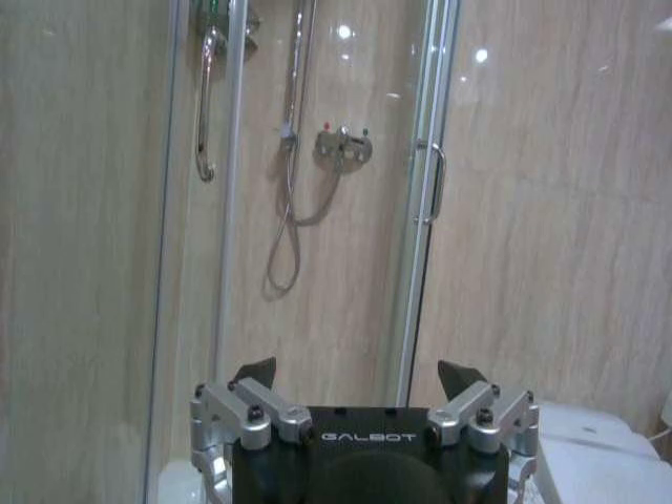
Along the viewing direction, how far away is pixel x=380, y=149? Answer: ~1242 mm
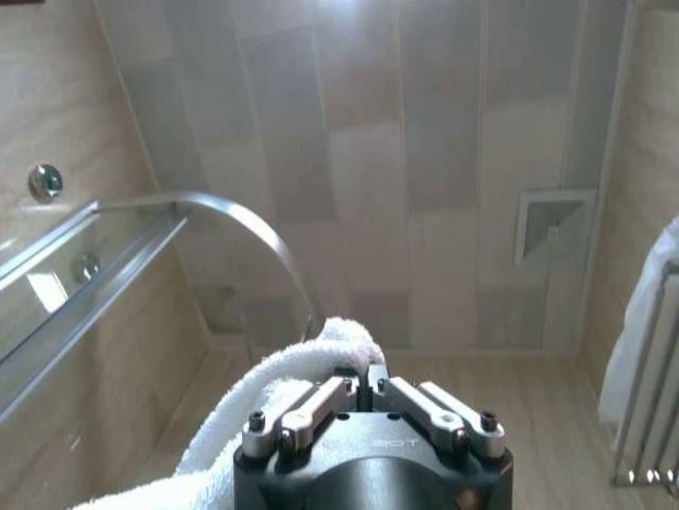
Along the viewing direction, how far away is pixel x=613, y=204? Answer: ~1219 mm
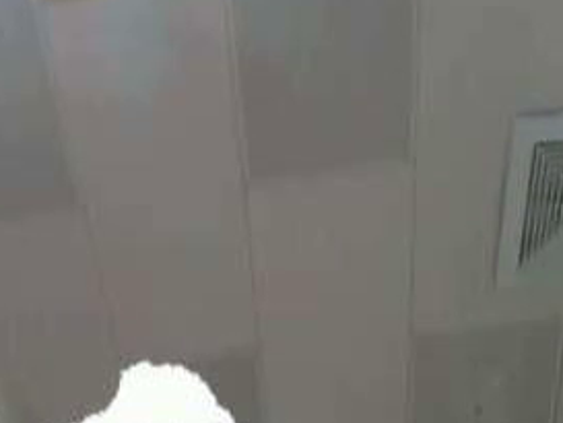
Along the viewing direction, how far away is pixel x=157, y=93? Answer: ~1107 mm
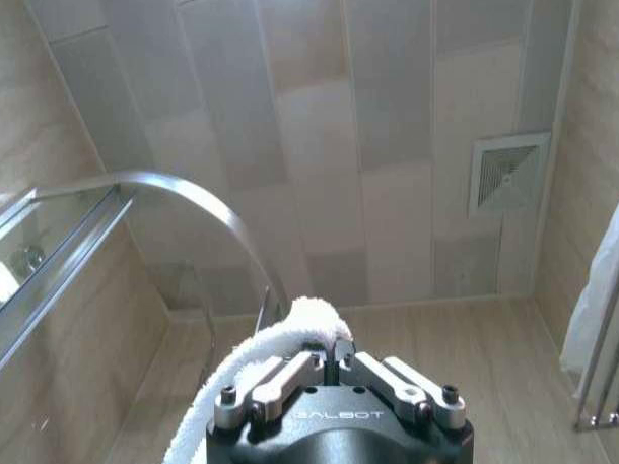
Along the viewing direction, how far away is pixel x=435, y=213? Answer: ~1398 mm
